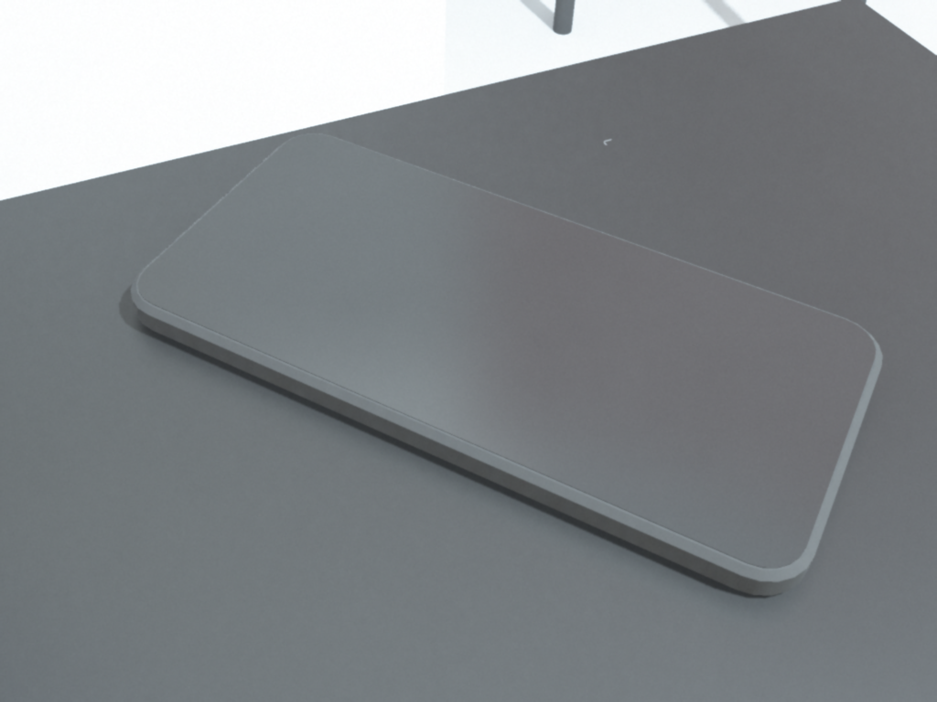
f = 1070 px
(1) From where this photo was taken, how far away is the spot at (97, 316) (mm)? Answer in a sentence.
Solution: It's roughly 250 mm from the lens.
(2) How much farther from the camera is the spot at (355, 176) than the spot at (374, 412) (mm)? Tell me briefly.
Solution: Looks like 52 mm.
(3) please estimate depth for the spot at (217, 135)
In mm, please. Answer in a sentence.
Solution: Its depth is about 716 mm.
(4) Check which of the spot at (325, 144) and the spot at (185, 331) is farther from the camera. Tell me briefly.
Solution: the spot at (325, 144)
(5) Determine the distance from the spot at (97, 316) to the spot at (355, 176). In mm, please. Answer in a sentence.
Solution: That's roughly 73 mm.
